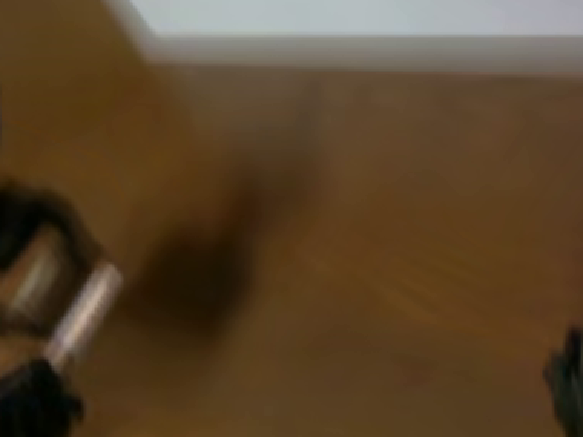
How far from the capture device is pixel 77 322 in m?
0.390

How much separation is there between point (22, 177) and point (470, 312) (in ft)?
2.731

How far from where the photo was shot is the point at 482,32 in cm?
57.0

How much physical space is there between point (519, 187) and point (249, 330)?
281 mm

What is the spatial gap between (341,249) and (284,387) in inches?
5.59

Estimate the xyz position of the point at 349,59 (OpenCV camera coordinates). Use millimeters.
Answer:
(83, -230, 707)

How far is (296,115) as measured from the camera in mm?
671

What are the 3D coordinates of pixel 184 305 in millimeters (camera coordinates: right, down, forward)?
(-112, 92, 530)

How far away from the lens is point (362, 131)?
1.940ft

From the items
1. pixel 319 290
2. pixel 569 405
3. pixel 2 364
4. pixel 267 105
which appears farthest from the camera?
pixel 267 105

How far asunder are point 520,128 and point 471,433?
300 mm

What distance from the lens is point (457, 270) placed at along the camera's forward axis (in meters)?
0.423

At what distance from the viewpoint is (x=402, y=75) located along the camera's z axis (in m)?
0.627

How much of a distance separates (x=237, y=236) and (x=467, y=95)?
0.305 metres

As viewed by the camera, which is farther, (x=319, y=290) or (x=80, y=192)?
(x=80, y=192)

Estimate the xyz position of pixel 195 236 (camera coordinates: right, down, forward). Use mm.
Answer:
(-114, 21, 596)

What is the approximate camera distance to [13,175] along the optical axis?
35.52 inches

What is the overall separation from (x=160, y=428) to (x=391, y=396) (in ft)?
0.688

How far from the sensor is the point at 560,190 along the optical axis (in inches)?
16.98

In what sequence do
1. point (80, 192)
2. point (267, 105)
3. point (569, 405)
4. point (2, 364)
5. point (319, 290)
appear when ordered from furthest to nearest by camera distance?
1. point (80, 192)
2. point (267, 105)
3. point (2, 364)
4. point (319, 290)
5. point (569, 405)

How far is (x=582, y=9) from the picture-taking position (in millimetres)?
489

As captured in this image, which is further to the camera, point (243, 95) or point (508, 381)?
point (243, 95)

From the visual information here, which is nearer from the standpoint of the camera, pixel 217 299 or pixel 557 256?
pixel 557 256
